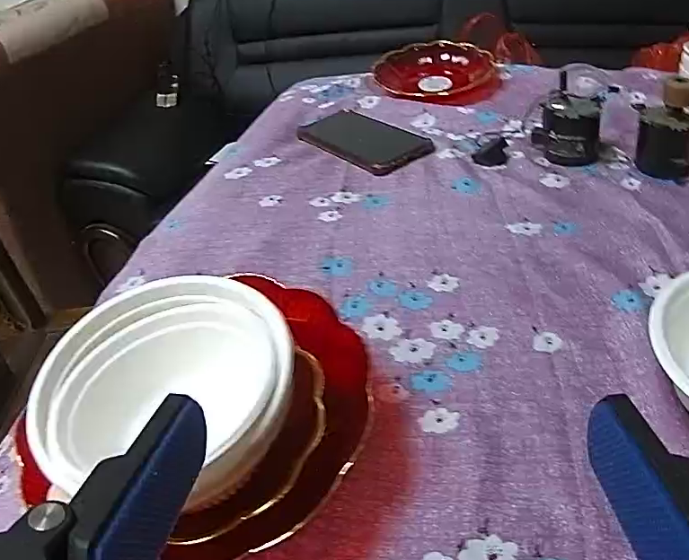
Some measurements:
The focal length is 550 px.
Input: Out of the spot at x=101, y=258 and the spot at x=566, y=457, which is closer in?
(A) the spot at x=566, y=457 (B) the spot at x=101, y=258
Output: (A)
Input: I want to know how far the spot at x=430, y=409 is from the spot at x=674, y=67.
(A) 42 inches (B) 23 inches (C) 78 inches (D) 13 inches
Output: (A)
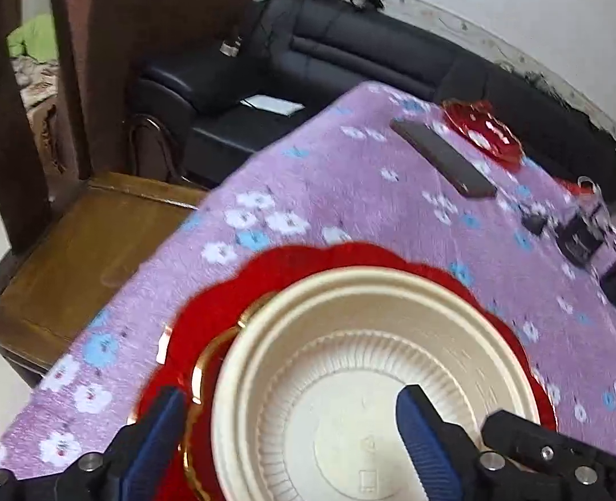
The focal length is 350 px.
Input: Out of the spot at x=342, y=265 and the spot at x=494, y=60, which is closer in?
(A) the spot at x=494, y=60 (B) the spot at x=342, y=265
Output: (B)
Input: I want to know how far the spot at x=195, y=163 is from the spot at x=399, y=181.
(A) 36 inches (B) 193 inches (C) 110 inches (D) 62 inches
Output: (A)
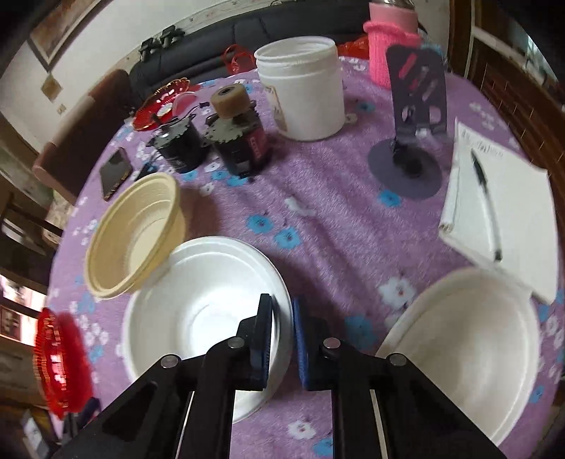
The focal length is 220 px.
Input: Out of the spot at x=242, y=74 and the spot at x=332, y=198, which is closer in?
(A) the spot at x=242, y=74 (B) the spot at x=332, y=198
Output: (B)
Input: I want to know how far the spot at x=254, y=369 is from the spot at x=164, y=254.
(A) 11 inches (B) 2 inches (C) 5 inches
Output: (C)
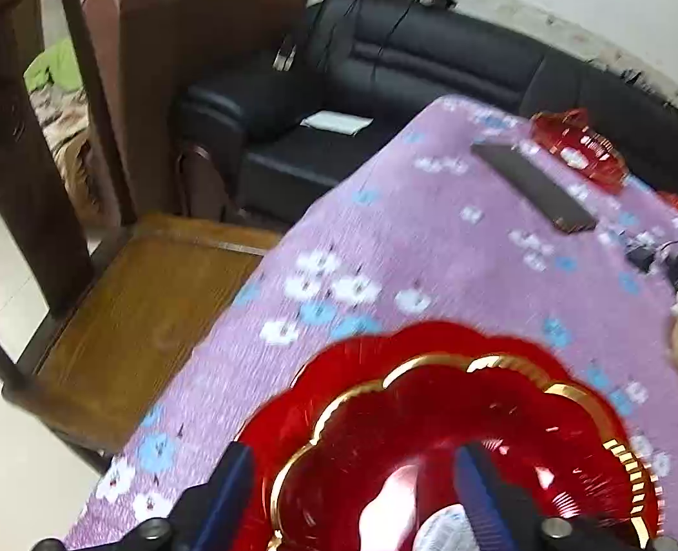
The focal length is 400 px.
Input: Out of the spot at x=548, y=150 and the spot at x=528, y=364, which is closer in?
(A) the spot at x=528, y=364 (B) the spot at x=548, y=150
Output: (A)
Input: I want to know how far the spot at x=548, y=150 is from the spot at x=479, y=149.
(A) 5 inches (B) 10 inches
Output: (A)
